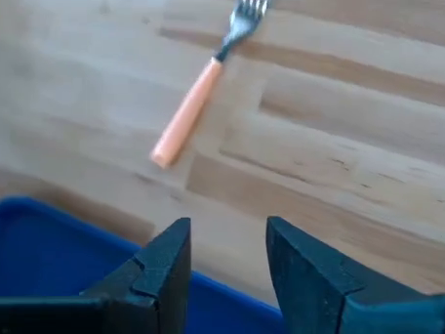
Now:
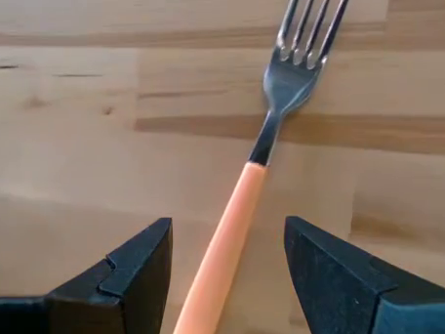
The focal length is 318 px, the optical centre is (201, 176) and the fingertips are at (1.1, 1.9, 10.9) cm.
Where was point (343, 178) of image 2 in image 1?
[260, 78]
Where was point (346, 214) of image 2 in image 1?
[258, 98]
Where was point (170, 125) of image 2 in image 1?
[178, 34]
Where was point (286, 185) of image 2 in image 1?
[230, 77]
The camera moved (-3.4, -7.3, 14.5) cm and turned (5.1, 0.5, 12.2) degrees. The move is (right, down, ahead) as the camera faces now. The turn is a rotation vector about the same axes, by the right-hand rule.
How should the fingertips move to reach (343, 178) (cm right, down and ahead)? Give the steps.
Same point in image 1: (260, 78)
Lens distortion: small
Without the rotation = (260, 78) rotated by (-5.1, -0.5, -12.2) degrees = (237, 99)
Parallax in x = 237 − 343 = -106 px
Pixels from centre = 237 − 201 = 36 px
Depth = (focal length × move right − pixels from centre × move ahead) ÷ parallax = (318 × (-3.4) − 36 × 14.5) ÷ (-106) = (-1081.2 − 522) ÷ (-106) = -1603.2 ÷ (-106) = 15.1 cm
Right of the camera = (x − centre x) × depth ÷ focal length = (343 − 201) × 15.1 ÷ 318 = 6.7 cm
Down from the camera = (y − centre y) × depth ÷ focal length = (178 − 176) × 15.1 ÷ 318 = 0.1 cm
Offset = (right, down, depth) − fingertips = (6.7, 0.1, 15.1) − (1.1, 1.9, 10.9) = (5.6, -1.8, 4.2) cm
If I closed now, would that point be between the fingertips? no
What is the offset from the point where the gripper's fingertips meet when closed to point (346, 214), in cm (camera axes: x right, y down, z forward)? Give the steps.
Same point in image 1: (258, 98)
Lens distortion: small
Without the rotation = (258, 98) rotated by (-5.1, -0.5, -12.2) degrees = (240, 118)
Parallax in x = 240 − 346 = -106 px
Pixels from centre = 240 − 201 = 39 px
Depth = (focal length × move right − pixels from centre × move ahead) ÷ parallax = (318 × (-3.4) − 39 × 14.5) ÷ (-106) = (-1081.2 − 565.5) ÷ (-106) = -1646.7 ÷ (-106) = 15.5 cm
Right of the camera = (x − centre x) × depth ÷ focal length = (346 − 201) × 15.5 ÷ 318 = 7.1 cm
Down from the camera = (y − centre y) × depth ÷ focal length = (214 − 176) × 15.5 ÷ 318 = 1.9 cm
Offset = (right, down, depth) − fingertips = (7.1, 1.9, 15.5) − (1.1, 1.9, 10.9) = (6.0, 0.0, 4.6) cm
If I closed now, would that point be between the fingertips? no
